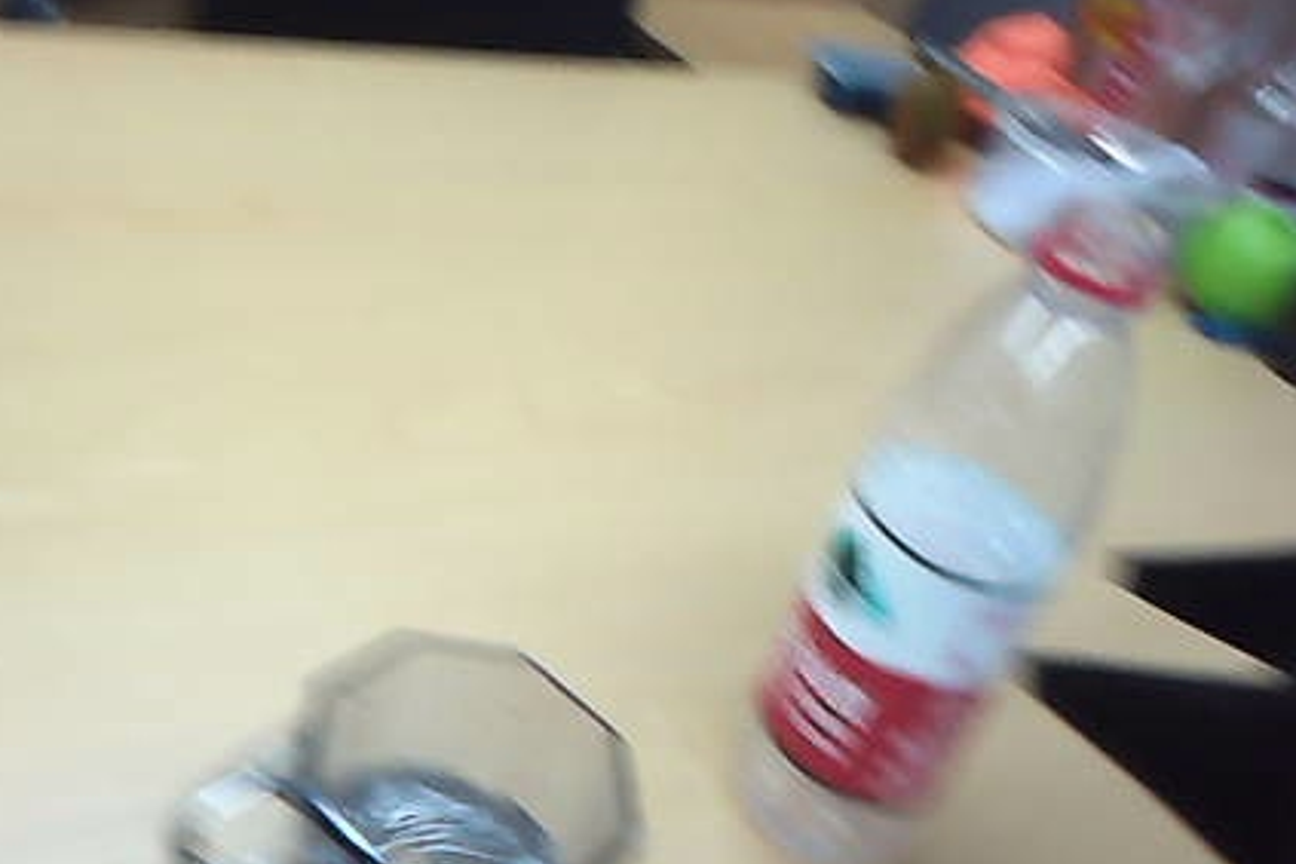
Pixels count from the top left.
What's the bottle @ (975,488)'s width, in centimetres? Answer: Around 7 cm.
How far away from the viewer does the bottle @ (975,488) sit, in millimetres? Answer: Around 403 mm.
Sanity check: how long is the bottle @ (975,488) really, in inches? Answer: Around 9 in.
